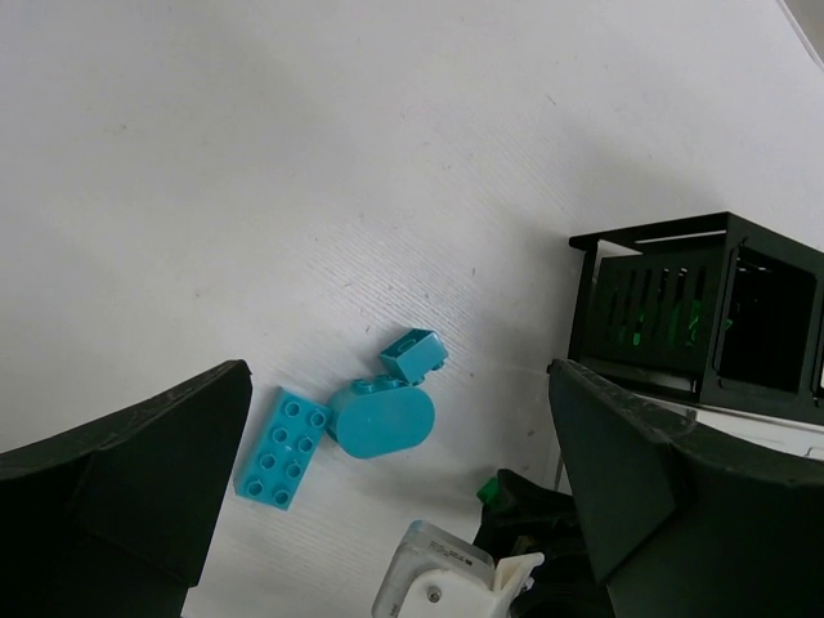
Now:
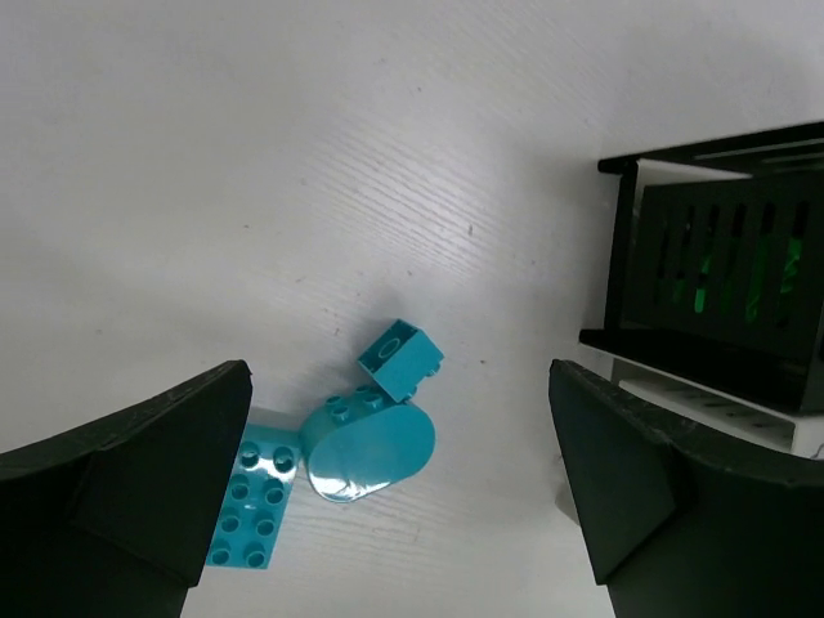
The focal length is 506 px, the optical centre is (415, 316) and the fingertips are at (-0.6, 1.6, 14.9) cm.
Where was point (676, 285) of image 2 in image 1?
[621, 329]
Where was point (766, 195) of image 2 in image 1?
[681, 261]
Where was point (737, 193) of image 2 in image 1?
[663, 260]
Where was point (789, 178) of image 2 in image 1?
[695, 251]
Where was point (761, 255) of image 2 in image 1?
[677, 305]
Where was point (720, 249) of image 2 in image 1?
[651, 302]
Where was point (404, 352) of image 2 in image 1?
[418, 347]
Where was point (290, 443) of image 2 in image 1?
[322, 406]
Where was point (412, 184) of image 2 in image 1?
[436, 231]
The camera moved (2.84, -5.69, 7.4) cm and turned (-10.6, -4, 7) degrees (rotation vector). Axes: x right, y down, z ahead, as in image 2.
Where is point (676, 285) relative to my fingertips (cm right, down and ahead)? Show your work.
Match in image 1: (621, 329)
Lens distortion: small
Corrected for the turn = (621, 329) rotated by (10.6, 4, -7) degrees = (662, 205)
Parallax in y = 205 - 285 = -80 px
Pixels from centre = 205 - 316 = -111 px
Depth = (focal length * move down - pixels from centre * move ahead) / parallax = (506 * (-5.69) - (-111) * 7.4) / (-80) = (-2879.14 - (-821.4)) / (-80) = -2057.74 / (-80) = 25.7 cm
Right of the camera = (x - centre x) * depth / focal length = (676 - 415) * 25.7 / 506 = 13.3 cm
Down from the camera = (y - centre y) * depth / focal length = (285 - 316) * 25.7 / 506 = -1.6 cm
Offset = (right, down, depth) - fingertips = (13.3, -1.6, 25.7) - (-0.6, 1.6, 14.9) = (13.9, -3.2, 10.8) cm
Between the fingers? no
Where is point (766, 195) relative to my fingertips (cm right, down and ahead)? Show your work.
Match in image 1: (681, 261)
Lens distortion: small
Corrected for the turn = (681, 261) rotated by (10.6, 4, -7) degrees = (726, 121)
Parallax in y = 121 - 195 = -74 px
Pixels from centre = 121 - 316 = -195 px
Depth = (focal length * move down - pixels from centre * move ahead) / parallax = (506 * (-5.69) - (-195) * 7.4) / (-74) = (-2879.14 - (-1443)) / (-74) = -1436.14 / (-74) = 19.4 cm
Right of the camera ~ 13.6 cm
Down from the camera ~ -4.7 cm
Offset = (right, down, depth) - fingertips = (13.6, -4.7, 19.4) - (-0.6, 1.6, 14.9) = (14.2, -6.3, 4.5) cm
Between the fingers? no
